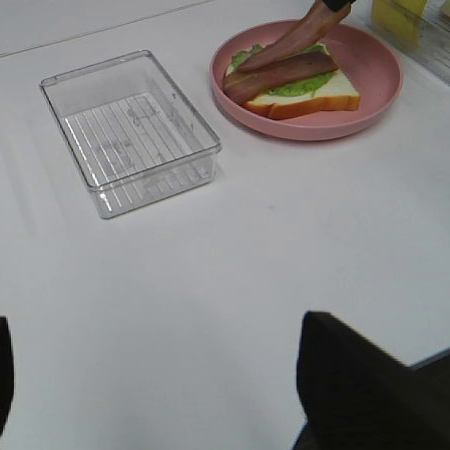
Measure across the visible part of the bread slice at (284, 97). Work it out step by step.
Real span ~ 12.0 cm
Endpoints: (244, 103), (354, 88)
Span in the image = sqrt((354 - 244)**2 + (103 - 88)**2) = 111 px
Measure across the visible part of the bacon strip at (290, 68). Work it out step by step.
Real span ~ 12.5 cm
Endpoints: (225, 93), (327, 55)
Span in the image = sqrt((327 - 225)**2 + (93 - 55)**2) = 109 px
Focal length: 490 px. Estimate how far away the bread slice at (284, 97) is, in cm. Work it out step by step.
Depth = focal length * real span / span in the image = 490 * 12.0 / 111 = 53.0 cm
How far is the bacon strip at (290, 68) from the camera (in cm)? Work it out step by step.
Depth = focal length * real span / span in the image = 490 * 12.5 / 109 = 56.2 cm
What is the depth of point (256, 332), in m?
0.389
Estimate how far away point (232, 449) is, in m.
0.334
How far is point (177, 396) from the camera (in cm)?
36.0
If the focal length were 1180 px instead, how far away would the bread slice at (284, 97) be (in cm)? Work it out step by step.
Depth = focal length * real span / span in the image = 1180 * 12.0 / 111 = 127.6 cm
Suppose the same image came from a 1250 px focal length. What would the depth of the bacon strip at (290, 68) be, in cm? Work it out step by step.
Depth = focal length * real span / span in the image = 1250 * 12.5 / 109 = 143.3 cm
